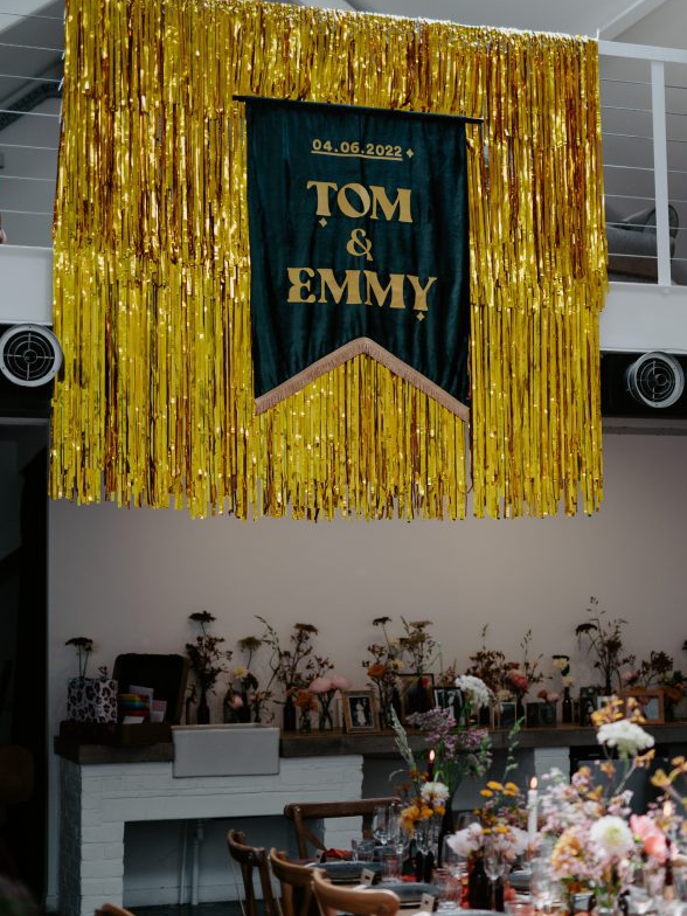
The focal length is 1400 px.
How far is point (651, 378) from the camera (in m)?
5.855
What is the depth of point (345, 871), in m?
4.801
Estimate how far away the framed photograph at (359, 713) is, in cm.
818.8
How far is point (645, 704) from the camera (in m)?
8.695
